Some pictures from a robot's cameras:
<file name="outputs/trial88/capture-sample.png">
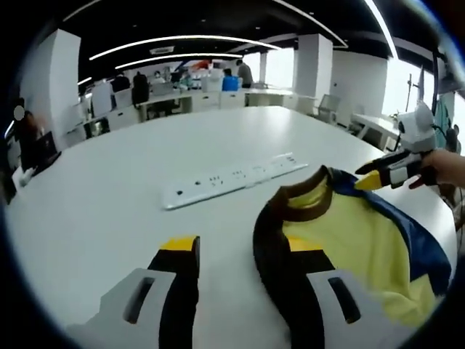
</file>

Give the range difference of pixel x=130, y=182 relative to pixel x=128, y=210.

5.6 cm

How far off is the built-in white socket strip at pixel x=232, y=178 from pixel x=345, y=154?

34.4 cm

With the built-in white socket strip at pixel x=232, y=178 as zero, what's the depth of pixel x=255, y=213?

-6.3 cm

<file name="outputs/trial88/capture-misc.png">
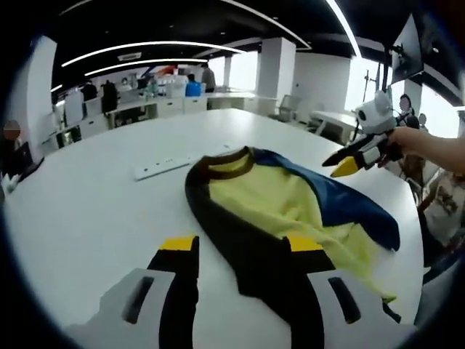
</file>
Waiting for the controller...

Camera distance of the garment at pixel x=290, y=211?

21.7 cm

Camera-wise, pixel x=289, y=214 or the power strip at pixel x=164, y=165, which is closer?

pixel x=289, y=214

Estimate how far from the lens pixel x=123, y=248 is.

14.1 cm

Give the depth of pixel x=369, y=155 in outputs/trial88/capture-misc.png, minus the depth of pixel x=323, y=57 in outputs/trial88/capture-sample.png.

-261.4 cm

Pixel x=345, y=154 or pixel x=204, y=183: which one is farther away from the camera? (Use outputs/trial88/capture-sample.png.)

pixel x=345, y=154

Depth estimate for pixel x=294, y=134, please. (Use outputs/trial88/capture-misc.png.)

63.7 cm

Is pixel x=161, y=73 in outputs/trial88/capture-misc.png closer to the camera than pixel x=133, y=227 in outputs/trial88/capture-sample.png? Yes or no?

no

